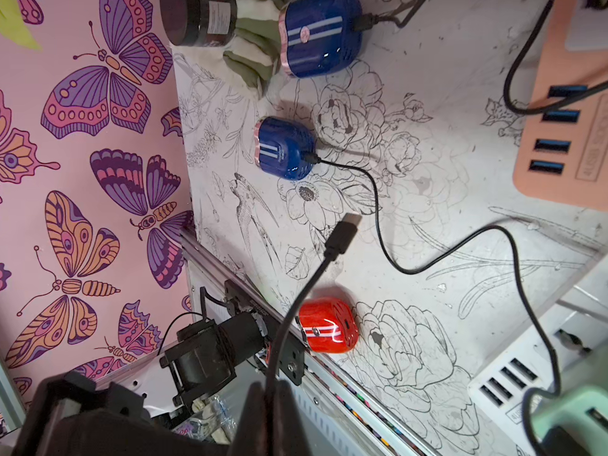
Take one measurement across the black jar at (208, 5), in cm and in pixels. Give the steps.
True size ≈ 8.4 cm
Opposite edges: (159, 4), (236, 6)
Size in the image = √((236 - 159)² + (6 - 4)²) = 77 px
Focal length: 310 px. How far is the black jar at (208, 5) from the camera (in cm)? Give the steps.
Depth = focal length × true size / size in the image = 310 × 8.4 / 77 = 33.8 cm
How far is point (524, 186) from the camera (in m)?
0.16
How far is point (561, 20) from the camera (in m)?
0.13
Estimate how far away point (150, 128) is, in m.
0.62
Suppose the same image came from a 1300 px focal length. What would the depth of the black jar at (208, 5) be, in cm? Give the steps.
Depth = focal length × true size / size in the image = 1300 × 8.4 / 77 = 141.8 cm
